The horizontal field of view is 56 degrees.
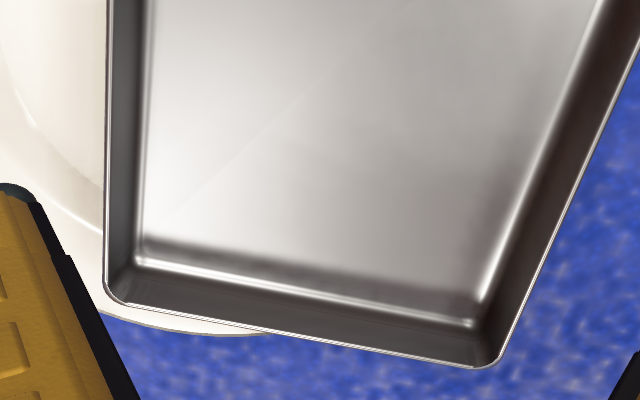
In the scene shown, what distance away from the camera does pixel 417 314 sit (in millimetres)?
259

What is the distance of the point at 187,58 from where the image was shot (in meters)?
0.213

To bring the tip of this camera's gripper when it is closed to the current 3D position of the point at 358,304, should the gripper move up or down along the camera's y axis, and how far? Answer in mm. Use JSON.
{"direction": "down", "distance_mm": 24}

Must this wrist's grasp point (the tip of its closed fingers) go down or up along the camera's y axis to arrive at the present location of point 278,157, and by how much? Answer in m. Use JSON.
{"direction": "up", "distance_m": 0.037}

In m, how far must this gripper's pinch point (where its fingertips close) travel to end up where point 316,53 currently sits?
0.118

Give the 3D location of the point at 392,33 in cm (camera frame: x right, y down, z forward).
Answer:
(2.5, -5.7, 20.4)

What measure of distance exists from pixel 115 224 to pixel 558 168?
0.163 metres

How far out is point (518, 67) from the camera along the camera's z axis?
0.679 feet

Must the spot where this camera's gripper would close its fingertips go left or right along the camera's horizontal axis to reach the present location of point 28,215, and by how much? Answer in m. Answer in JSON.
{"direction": "left", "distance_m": 0.053}

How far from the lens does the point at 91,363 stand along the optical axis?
2.92 inches

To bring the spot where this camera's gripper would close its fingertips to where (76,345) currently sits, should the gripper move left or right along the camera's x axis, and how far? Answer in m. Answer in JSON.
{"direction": "left", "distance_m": 0.035}

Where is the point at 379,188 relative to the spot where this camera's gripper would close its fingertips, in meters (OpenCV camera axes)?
(0.019, -0.025, 0.116)

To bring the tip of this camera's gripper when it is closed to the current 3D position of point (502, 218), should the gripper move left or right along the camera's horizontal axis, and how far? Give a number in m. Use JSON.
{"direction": "right", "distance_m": 0.067}

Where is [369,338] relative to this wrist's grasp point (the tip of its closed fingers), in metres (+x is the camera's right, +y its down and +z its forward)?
(0.016, 0.035, 0.126)

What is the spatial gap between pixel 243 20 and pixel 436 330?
148 millimetres

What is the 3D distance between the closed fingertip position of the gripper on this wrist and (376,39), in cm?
11.8

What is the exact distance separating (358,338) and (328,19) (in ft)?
0.406

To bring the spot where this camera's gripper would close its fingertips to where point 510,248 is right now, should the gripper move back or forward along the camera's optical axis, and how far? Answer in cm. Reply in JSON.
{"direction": "forward", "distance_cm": 12.3}

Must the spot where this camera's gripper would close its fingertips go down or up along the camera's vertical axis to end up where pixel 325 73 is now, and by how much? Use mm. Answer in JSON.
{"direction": "up", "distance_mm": 66}

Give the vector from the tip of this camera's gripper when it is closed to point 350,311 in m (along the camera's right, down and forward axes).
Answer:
(0.008, 0.027, 0.139)
